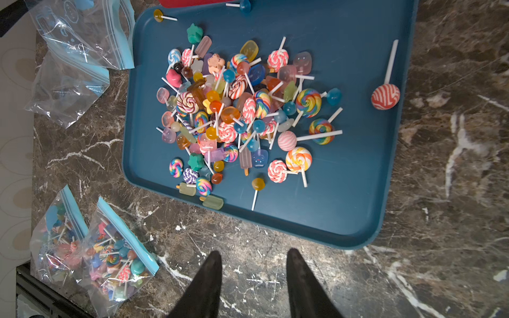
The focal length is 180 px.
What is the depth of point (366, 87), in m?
0.180
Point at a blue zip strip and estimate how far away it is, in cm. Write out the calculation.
Position in the image: (149, 262)
Endpoints: (98, 199), (156, 271)
Span in the image = √((156 − 98)² + (271 − 199)²) = 92 px
Actual span ≈ 15.8 cm
Depth = focal length × actual span ÷ span in the image = 180 × 15.8 ÷ 92 = 30.9 cm
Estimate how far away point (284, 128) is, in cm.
19.5
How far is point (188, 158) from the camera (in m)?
0.263
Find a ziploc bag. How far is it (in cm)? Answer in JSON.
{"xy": [61, 230], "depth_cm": 36.7}
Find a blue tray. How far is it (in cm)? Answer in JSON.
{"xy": [333, 212], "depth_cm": 19.2}
